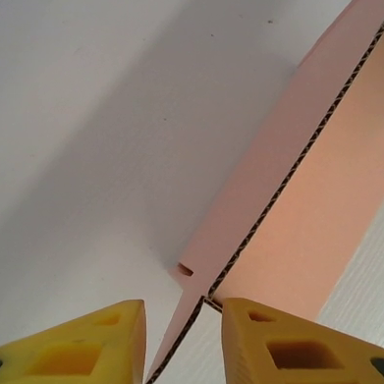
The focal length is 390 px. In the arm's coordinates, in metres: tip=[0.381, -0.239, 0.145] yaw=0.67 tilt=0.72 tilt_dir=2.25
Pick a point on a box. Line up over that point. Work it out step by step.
Box: at (356, 147)
Where the gripper would land: (185, 295)
Gap right in the picture: about 0.061 m
Gap up in the picture: about 0.055 m
Picture right, in the arm's axes = (cos(yaw), sin(yaw)) = (cos(0.67), sin(0.67)) = (0.784, 0.621)
Picture up, in the arm's axes = (-sin(yaw), cos(yaw)) = (-0.621, 0.784)
Move = gap right * picture right + gap up * picture up = 0.061 * (0.784, 0.621) + 0.055 * (-0.621, 0.784) = (0.014, 0.081) m
Goal = tip + move = (0.381, -0.239) + (0.014, 0.081) = (0.395, -0.158) m
Distance to move = sqrt(0.014^2 + 0.081^2) = 0.082 m
Already lined up (within 0.02 m)? 0.082 >= 0.02, so no
